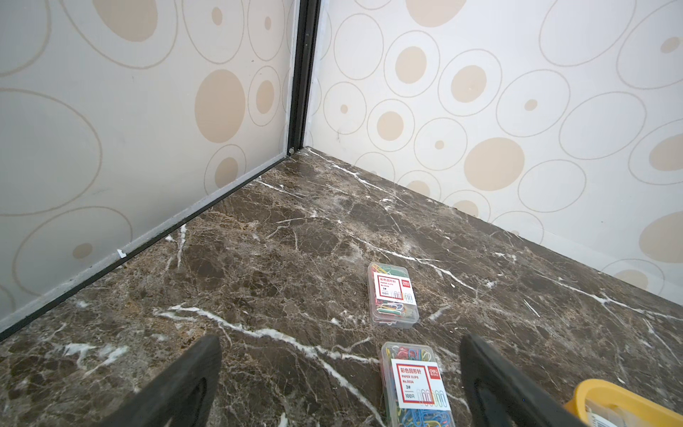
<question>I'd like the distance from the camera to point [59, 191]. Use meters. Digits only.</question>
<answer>0.237</answer>
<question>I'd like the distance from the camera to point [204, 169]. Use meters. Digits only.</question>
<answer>0.398</answer>
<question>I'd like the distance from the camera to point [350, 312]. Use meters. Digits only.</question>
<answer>0.274</answer>
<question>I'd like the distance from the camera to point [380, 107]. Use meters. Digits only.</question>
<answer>0.517</answer>
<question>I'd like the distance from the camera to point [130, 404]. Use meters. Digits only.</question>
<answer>0.062</answer>
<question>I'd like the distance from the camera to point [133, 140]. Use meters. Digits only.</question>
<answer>0.281</answer>
